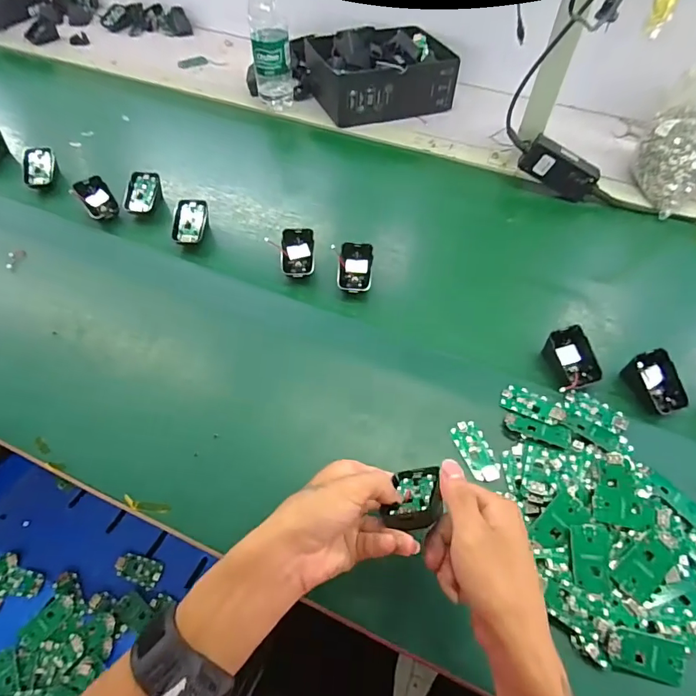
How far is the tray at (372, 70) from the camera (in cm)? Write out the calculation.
Opposite edges: (308, 82), (460, 60)
True span ~ 29.2 cm
Apparent span = sqrt((460 - 308)**2 + (82 - 60)**2) = 154 px
Focal length ~ 440 px
Depth = focal length * true span / apparent span = 440 * 29.2 / 154 = 83.4 cm
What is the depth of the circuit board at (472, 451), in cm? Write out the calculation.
Opposite edges: (459, 421), (492, 482)
True span ~ 7.0 cm
Apparent span = sqrt((492 - 459)**2 + (482 - 421)**2) = 69 px
Depth = focal length * true span / apparent span = 440 * 7.0 / 69 = 44.6 cm
